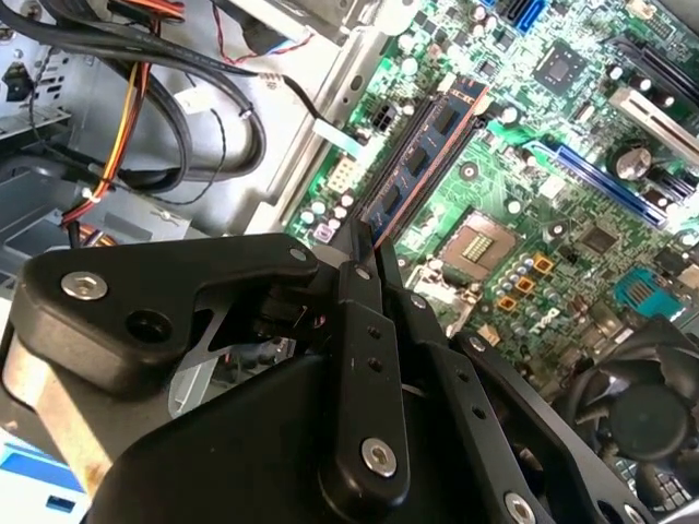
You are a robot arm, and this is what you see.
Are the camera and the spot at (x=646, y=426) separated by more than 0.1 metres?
Yep
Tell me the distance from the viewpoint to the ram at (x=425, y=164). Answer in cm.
~16.0 centimetres
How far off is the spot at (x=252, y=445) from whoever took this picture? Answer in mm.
~63 millimetres
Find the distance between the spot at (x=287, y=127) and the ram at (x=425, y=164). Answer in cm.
~13.6 centimetres
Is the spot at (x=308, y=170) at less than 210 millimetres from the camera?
Nope
